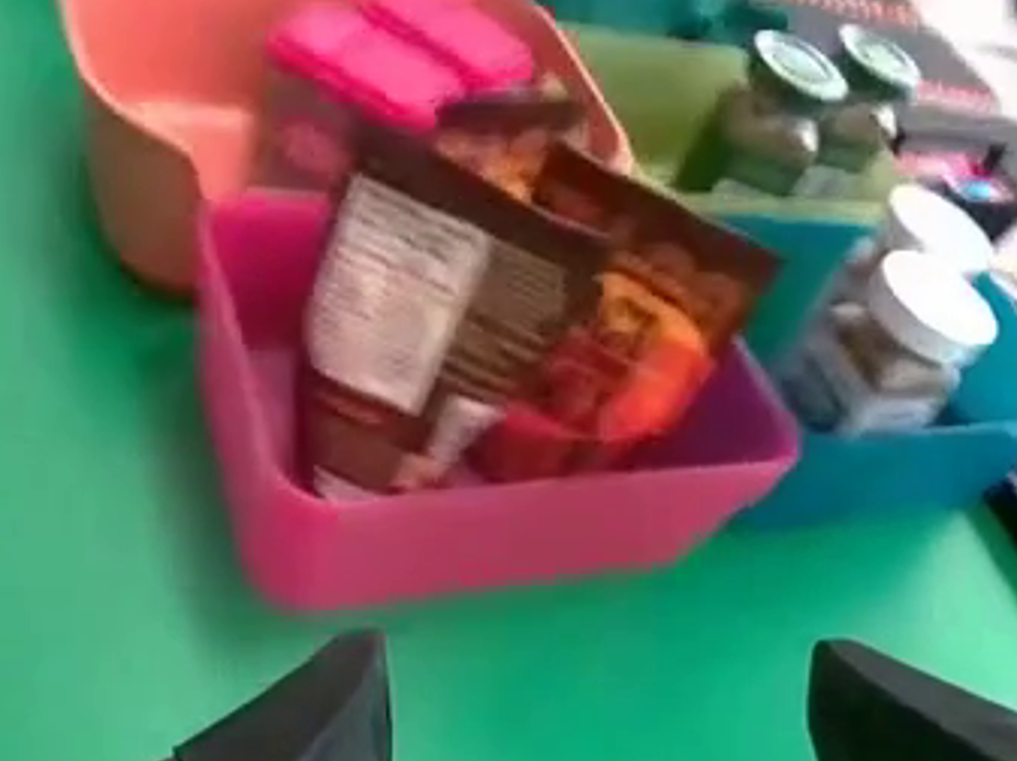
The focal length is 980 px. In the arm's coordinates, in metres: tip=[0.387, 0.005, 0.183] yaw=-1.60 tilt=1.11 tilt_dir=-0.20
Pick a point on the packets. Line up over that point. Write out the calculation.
Packets: pixel (508, 336)
Going straight down, the gripper lands: below the image
Offset right in the image ≈ 0.015 m
Offset up in the image ≈ 0.173 m
Image right, in the arm's axes = (cos(yaw), sin(yaw)) = (cos(-1.60), sin(-1.60)) = (-0.029, -1.000)
Image up, in the arm's axes = (-sin(yaw), cos(yaw)) = (1.000, -0.029)
Move = offset right · image right + offset up · image up = 0.015 · (-0.029, -1.000) + 0.173 · (1.000, -0.029) = (0.173, -0.020) m
Goal = tip + move = (0.387, 0.005) + (0.173, -0.020) = (0.560, -0.015) m
Distance to move = √(0.173² + (-0.020)²) = 0.174 m
Already lined up (within 0.02 m)? 0.174 ≥ 0.02, so no
